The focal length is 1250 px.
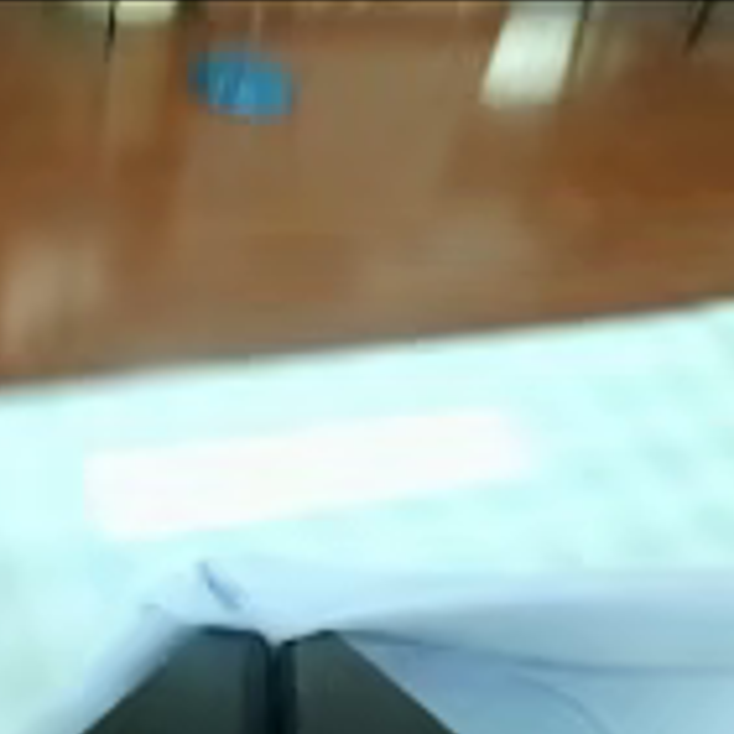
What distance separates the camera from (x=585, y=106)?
135.7 cm

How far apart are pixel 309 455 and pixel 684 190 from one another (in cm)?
58.9

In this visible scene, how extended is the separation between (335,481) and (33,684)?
0.874ft

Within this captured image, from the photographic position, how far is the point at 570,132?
4.289 feet

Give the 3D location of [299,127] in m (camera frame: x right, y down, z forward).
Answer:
(-0.063, -0.223, 1.183)

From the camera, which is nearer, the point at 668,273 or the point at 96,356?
the point at 96,356

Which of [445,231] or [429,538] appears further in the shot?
[445,231]

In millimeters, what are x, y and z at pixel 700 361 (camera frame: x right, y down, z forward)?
(282, -4, 1081)

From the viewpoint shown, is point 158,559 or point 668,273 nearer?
point 158,559

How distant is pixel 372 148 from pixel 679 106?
411 mm

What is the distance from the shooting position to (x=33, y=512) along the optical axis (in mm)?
776

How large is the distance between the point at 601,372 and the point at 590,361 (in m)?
0.013

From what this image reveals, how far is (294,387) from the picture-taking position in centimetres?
92.6

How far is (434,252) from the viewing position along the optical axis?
3.581 ft

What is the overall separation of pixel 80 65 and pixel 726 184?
653mm

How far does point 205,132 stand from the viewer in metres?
1.134

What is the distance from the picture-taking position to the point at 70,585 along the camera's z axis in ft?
2.441

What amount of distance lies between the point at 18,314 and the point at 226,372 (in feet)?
0.511

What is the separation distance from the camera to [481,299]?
3.481ft

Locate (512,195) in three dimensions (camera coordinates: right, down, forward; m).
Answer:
(0.135, -0.160, 1.192)

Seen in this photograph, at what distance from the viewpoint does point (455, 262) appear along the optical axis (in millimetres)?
1087
